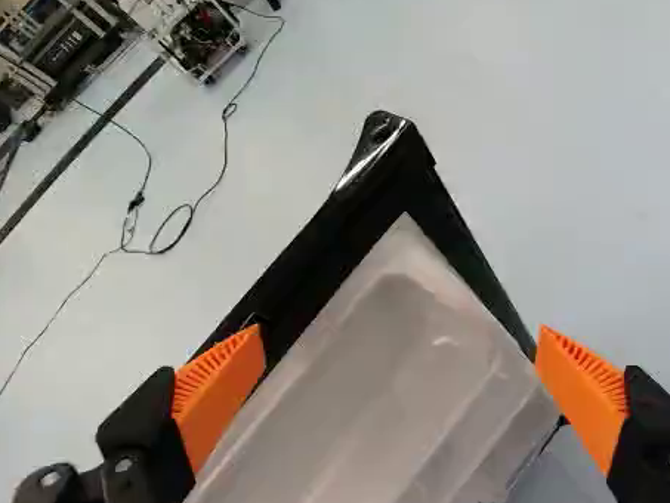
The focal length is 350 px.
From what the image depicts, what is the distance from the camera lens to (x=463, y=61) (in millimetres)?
1376

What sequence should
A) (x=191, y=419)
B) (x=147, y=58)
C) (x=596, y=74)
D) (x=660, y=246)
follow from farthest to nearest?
(x=147, y=58), (x=596, y=74), (x=660, y=246), (x=191, y=419)

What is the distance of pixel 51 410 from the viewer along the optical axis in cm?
195.0

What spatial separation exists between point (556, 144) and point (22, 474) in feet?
8.756

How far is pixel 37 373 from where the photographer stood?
7.252ft

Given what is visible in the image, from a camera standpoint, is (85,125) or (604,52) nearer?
(604,52)

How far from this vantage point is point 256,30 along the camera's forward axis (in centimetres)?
278.4

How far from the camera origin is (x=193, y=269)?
5.899 feet

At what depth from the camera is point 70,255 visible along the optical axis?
2.721m

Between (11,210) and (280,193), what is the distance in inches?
149.16

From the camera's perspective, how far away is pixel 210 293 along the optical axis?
5.366 feet

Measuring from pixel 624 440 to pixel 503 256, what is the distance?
92.5 centimetres

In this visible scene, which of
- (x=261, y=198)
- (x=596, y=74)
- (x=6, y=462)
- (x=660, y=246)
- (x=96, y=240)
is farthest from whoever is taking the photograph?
(x=96, y=240)

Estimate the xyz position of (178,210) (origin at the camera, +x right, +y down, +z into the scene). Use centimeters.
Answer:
(-84.6, -22.5, 215.1)

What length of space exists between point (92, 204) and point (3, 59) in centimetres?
341.1

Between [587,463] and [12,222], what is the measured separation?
4.850 metres

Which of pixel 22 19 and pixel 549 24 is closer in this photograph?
pixel 549 24

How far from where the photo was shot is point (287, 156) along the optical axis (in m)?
1.791

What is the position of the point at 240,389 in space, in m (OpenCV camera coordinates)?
(-0.041, 0.062, 0.167)

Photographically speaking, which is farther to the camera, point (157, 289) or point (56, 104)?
point (56, 104)

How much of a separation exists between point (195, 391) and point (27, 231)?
4.247m

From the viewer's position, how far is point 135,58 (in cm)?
430.1

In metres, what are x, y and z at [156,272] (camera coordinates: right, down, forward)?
(-0.882, 0.109, 1.974)
